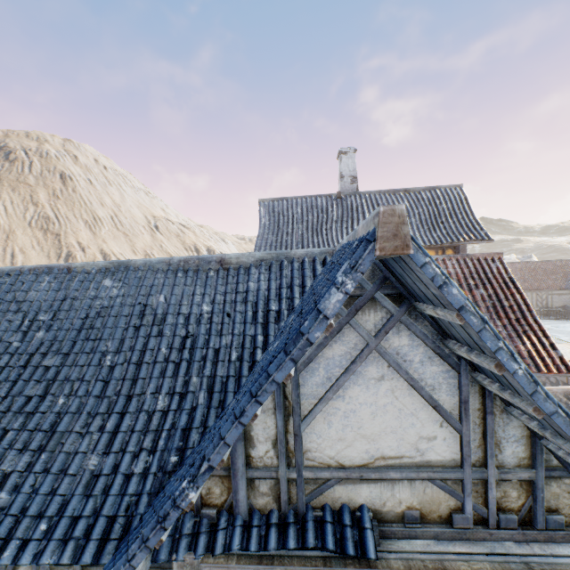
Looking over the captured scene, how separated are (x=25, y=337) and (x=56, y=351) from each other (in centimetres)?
73

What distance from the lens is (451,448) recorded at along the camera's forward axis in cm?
275

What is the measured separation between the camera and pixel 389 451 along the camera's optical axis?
110 inches

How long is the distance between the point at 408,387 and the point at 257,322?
2259 mm

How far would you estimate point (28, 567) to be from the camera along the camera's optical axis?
134 inches

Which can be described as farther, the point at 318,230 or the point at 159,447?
the point at 318,230

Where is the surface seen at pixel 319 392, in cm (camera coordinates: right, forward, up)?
(34, 283, -107)

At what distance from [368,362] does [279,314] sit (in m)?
1.84

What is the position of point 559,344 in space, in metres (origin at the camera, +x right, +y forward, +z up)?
(19.72, 20.45, -4.25)

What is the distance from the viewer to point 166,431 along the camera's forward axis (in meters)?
3.54

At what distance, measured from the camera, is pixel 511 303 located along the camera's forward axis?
805 cm

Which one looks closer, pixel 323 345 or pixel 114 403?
pixel 323 345

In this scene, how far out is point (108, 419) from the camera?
3.73 meters

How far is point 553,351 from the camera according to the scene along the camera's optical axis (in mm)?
7164

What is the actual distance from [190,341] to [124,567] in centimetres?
246

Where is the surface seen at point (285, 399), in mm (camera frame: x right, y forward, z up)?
(4, 2863, -1150)

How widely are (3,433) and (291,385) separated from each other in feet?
13.0

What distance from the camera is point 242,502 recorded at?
291 cm

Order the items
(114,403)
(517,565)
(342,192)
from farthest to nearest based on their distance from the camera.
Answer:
1. (342,192)
2. (114,403)
3. (517,565)

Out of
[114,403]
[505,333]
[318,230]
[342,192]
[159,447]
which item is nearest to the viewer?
[159,447]

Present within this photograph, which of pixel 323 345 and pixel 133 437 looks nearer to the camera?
pixel 323 345

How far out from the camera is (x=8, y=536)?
9.70 feet

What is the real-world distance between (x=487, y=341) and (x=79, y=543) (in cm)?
417
